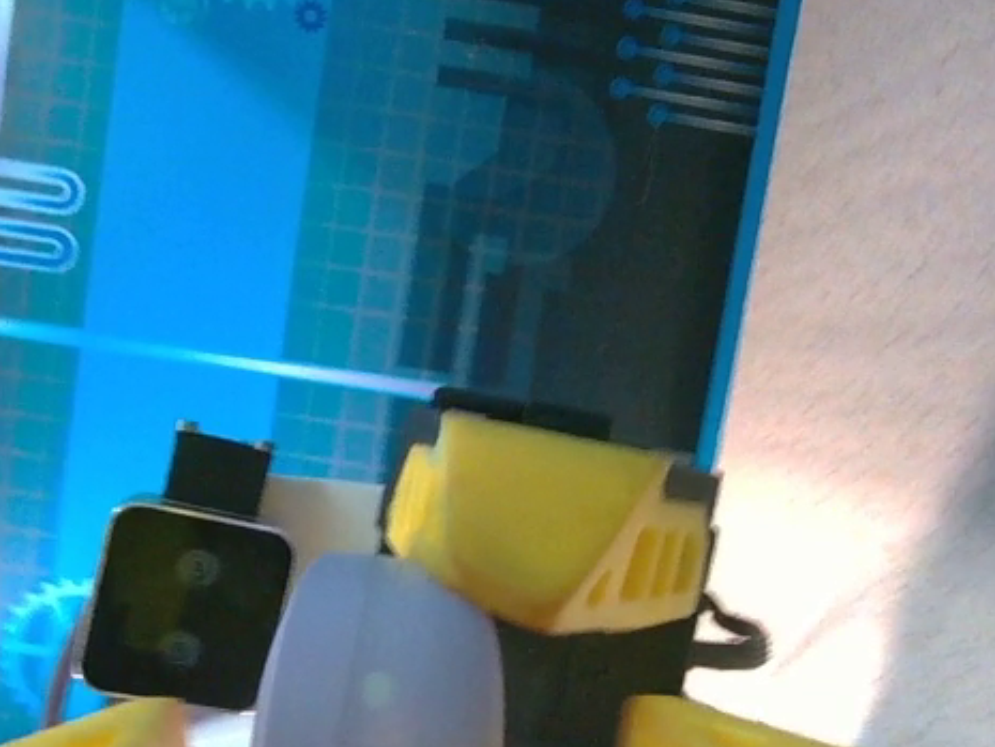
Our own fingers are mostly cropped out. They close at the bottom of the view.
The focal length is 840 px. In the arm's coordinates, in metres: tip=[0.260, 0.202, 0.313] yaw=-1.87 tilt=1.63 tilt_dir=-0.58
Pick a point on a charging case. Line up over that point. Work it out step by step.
Charging case: pixel (375, 743)
Spot straight below the gripper: right of the image
Error right in the image ~ 0.005 m (as if seen from straight overhead; perspective puts the point's pixel left of the landing spot)
Error up in the image ~ -0.011 m
Image right, in the arm's axes = (cos(yaw), sin(yaw)) = (cos(-1.87), sin(-1.87)) = (-0.295, -0.956)
Image up, in the arm's axes = (-sin(yaw), cos(yaw)) = (0.956, -0.295)
Move = error right * image right + error up * image up = 0.005 * (-0.295, -0.956) + (-0.011) * (0.956, -0.295) = (-0.012, -0.002) m
New position = tip + move = (0.260, 0.202) + (-0.012, -0.002) = (0.248, 0.200) m
Distance to move = sqrt((-0.012)**2 + (-0.002)**2) = 0.012 m
Lined up before moving (within 0.02 m)? 0.012 < 0.02, so yes
